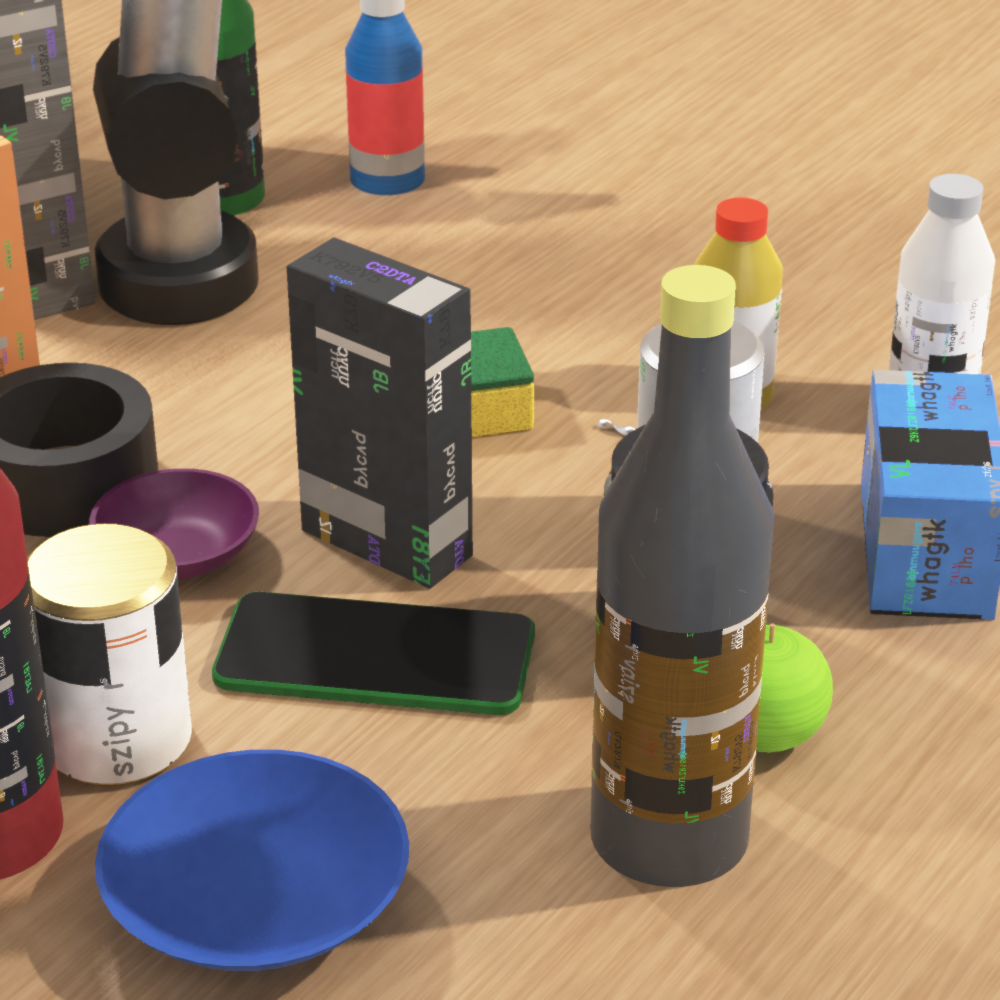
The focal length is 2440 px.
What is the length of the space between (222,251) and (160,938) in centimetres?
58.8

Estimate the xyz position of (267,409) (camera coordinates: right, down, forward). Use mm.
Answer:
(-140, -54, 1471)

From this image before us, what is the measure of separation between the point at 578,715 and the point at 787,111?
710 mm

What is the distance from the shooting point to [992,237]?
5.395 feet

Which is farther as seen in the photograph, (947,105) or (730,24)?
(730,24)

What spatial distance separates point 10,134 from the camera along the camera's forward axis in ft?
4.859

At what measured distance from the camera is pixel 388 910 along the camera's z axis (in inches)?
44.23

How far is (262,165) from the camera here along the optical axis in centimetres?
167.9

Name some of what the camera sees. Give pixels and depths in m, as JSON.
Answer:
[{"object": "bowl", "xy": [252, 859], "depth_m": 1.145}]

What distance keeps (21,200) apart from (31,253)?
3.8cm

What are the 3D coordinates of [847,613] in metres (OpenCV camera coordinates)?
(0.186, 0.061, 1.306)

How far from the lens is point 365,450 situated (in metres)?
1.301

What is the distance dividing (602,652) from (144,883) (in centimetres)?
23.8

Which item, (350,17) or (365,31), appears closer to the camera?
(365,31)

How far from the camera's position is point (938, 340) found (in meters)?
1.410

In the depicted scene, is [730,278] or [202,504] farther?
[202,504]

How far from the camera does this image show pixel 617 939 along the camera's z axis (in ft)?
3.636

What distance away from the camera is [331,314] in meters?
1.266
